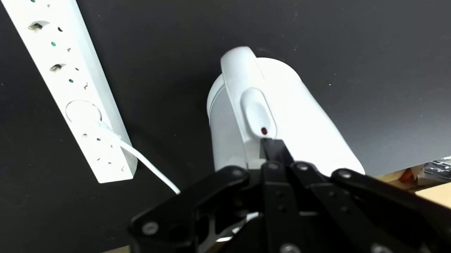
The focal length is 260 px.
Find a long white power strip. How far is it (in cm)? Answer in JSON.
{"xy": [79, 91], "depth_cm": 29.0}
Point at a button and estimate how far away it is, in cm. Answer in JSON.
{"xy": [257, 114], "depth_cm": 18.0}
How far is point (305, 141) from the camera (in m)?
0.19
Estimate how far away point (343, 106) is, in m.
0.38
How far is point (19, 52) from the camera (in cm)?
29.4
